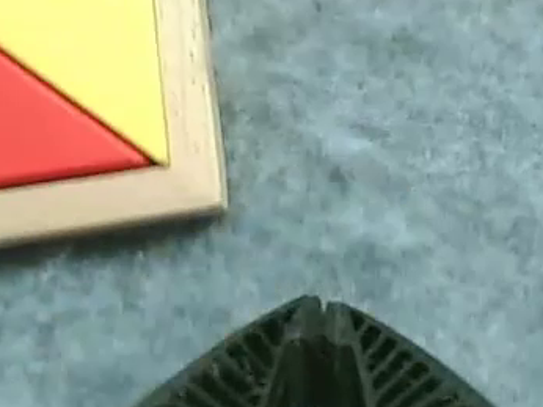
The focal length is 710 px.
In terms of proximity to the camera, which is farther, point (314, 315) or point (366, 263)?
point (366, 263)

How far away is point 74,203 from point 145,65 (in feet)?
0.101

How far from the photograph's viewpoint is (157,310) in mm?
145

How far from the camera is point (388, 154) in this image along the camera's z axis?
14.5 cm

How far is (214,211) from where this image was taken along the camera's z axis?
0.143 metres

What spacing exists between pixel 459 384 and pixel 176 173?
0.070 metres

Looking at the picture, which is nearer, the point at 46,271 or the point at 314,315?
the point at 314,315

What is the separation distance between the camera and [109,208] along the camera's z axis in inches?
5.63

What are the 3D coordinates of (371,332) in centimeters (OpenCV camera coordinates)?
(1.6, 2.1, 11.6)

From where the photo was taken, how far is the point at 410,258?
0.140 meters

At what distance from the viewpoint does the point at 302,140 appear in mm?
148

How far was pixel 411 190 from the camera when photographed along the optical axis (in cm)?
14.3

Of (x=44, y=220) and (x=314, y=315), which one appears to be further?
(x=44, y=220)

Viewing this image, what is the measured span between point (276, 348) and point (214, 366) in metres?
0.011

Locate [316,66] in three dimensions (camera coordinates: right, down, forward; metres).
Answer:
(0.010, -0.029, 0.151)

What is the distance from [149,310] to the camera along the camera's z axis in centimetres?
14.5

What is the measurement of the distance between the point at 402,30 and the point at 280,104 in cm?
3.1

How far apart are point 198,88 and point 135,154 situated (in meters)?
0.018

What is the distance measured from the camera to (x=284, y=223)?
0.476 feet

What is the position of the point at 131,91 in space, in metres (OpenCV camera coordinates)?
(-0.028, -0.022, 0.146)
